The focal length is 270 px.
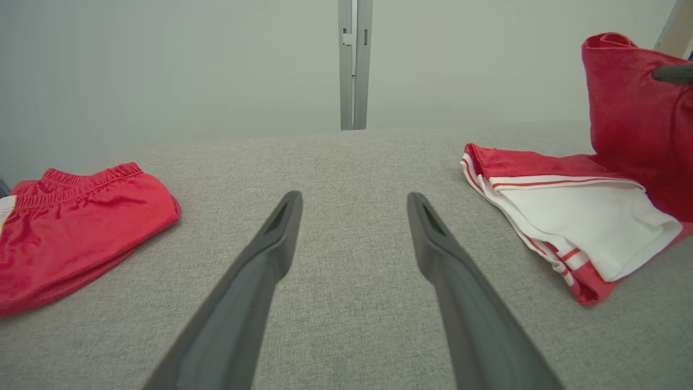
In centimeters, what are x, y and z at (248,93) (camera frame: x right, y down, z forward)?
(-25.4, -24.1, 68.7)

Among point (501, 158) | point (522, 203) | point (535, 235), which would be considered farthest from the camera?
point (501, 158)

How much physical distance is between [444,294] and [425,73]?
761mm

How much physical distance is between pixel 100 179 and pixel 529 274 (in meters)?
0.43

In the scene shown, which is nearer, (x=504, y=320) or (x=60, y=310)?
(x=504, y=320)

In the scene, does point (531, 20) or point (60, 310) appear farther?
point (531, 20)

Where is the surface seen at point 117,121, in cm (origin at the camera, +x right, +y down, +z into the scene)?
(-59.7, -17.0, 66.6)

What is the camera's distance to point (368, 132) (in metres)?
0.46

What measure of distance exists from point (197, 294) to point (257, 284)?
6.69 inches

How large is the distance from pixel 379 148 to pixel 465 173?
130 millimetres

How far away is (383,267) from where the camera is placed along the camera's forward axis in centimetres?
21.7

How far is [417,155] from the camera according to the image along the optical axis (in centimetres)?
36.9

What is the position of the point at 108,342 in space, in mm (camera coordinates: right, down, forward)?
(-162, 107, 170)

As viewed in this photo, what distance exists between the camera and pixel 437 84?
0.75m

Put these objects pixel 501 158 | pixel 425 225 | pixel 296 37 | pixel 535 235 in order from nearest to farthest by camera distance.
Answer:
pixel 425 225 → pixel 535 235 → pixel 501 158 → pixel 296 37

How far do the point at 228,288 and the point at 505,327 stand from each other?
0.212 feet

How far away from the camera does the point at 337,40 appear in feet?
2.14

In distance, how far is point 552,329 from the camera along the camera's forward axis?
0.18 meters

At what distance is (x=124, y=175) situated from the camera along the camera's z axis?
28.8cm

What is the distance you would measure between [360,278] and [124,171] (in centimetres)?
28.7

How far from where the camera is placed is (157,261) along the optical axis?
0.22m

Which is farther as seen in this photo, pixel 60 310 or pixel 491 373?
pixel 60 310

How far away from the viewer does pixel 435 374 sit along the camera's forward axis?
0.16m
